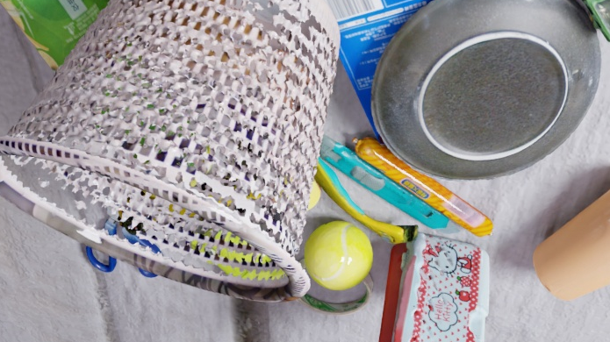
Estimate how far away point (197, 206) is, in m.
0.704
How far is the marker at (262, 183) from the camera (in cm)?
73.2
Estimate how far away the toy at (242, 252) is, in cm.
80.8
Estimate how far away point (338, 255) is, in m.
0.726
